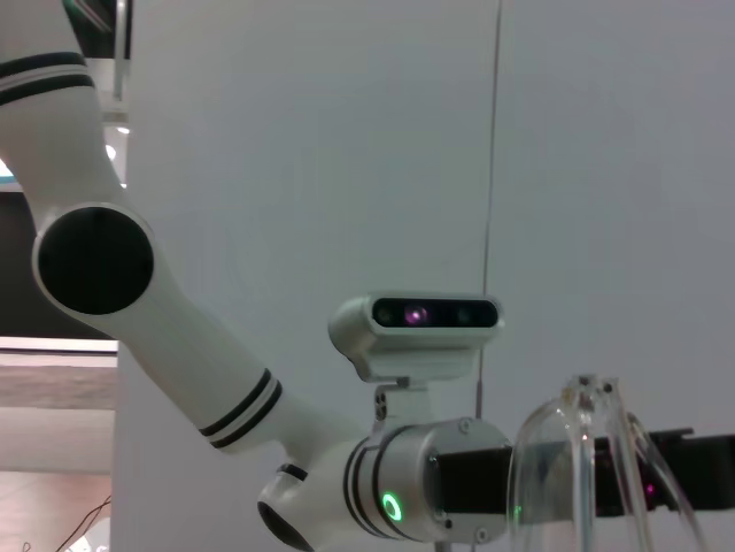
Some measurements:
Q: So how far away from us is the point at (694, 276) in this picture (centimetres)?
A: 69.3cm.
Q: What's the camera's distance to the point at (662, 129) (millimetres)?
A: 693mm.
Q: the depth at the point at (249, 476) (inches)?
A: 28.4in.
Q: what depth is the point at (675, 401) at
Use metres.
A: 0.695m.
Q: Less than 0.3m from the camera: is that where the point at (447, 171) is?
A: No.
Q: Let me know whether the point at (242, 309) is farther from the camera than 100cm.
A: No.
